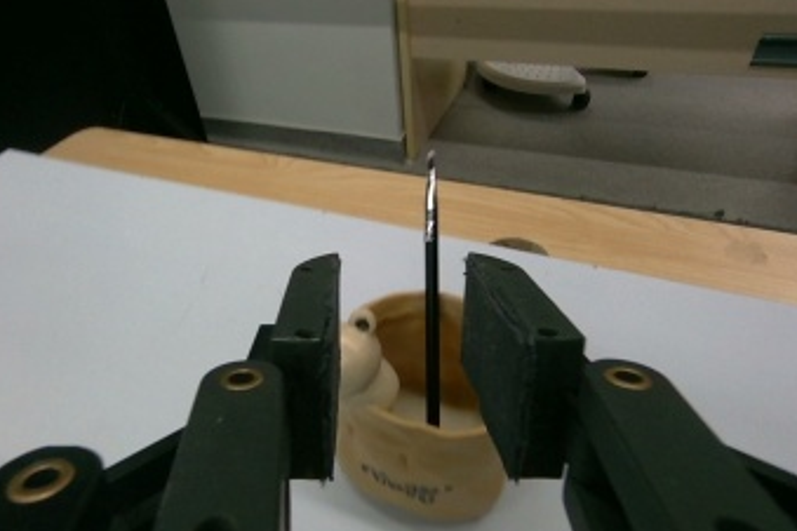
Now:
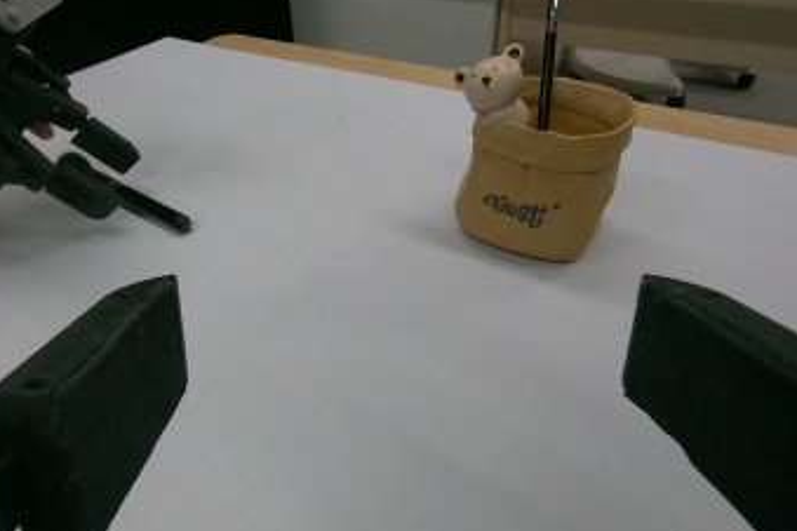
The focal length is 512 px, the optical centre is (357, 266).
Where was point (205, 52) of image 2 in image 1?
[49, 172]
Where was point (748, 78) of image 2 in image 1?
[642, 72]
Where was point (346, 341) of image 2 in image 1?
out of view
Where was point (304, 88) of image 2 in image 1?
[164, 224]
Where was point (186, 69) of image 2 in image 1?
[26, 202]
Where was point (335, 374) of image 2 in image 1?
out of view
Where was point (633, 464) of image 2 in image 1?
out of view
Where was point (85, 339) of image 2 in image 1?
on the gripper
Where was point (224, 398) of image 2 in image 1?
out of view
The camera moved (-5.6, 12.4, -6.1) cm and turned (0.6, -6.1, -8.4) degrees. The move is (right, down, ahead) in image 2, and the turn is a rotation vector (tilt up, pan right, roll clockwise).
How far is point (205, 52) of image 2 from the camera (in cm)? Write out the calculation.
In image 1: (49, 172)
Lens distortion: small
Without the rotation = (49, 172) rotated by (-0.6, 6.1, 8.4) degrees = (135, 145)
Shift in y = 145 - 52 = 93 px
Pixels from centre = 145 - 266 = -121 px
Depth = (focal length · move down - pixels from centre · move ahead) / shift = (512 · 12.4 - (-121) · (-6.1)) / 93 = (6348.8 - 738.1) / 93 = 5610.7 / 93 = 60.3 cm
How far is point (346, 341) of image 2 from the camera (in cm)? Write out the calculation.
In image 1: out of view, so can't triangulate
Depth by eye ≈ 24.9 cm
